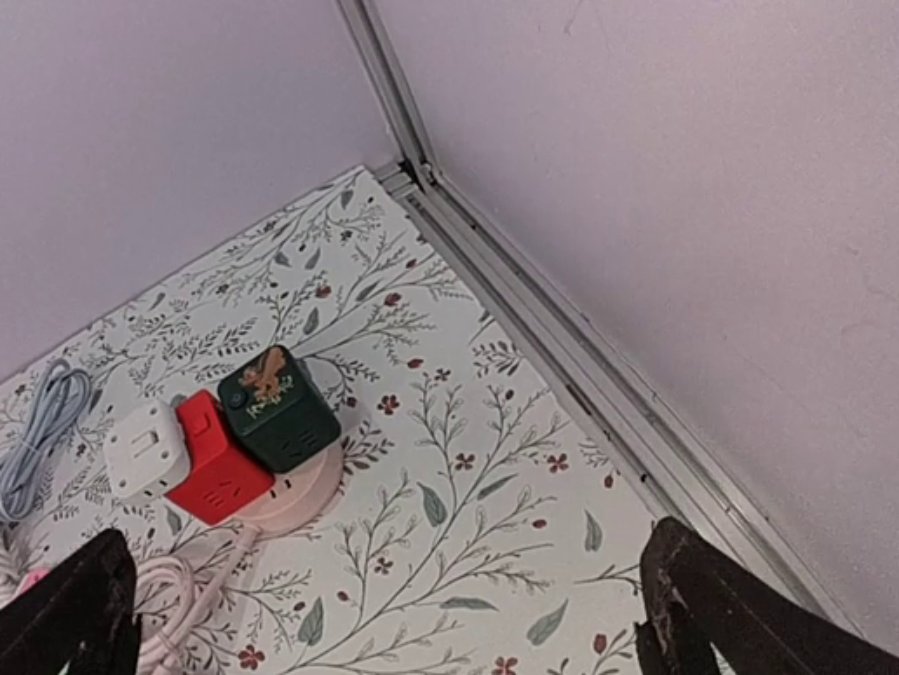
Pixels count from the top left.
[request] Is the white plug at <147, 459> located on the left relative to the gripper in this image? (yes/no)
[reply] Yes.
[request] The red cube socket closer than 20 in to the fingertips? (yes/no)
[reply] Yes.
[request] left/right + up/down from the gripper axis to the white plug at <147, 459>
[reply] Left 5.7 in; down 6.5 in.
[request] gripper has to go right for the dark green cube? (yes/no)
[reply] No.
